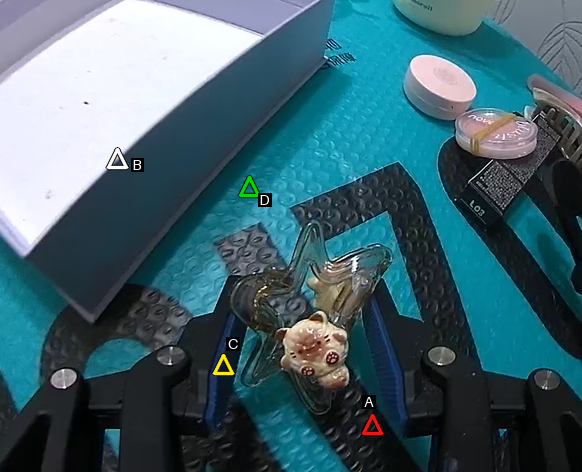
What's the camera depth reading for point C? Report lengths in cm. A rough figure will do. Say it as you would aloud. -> Nine centimetres.
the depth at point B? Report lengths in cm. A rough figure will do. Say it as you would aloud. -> Eleven centimetres.
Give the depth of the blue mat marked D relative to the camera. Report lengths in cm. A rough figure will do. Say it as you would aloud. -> Eighteen centimetres.
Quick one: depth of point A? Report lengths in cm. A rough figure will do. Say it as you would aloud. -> Thirteen centimetres.
